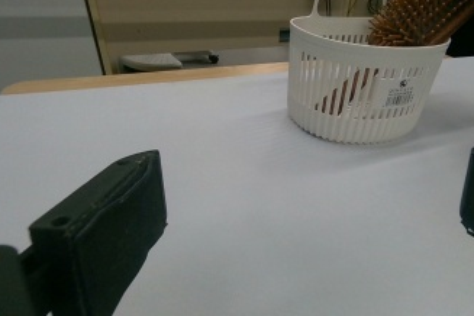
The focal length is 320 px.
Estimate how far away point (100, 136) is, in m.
0.297
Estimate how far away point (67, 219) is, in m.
0.057
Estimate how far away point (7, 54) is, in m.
1.118
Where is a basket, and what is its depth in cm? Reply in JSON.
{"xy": [360, 84], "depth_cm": 27.6}
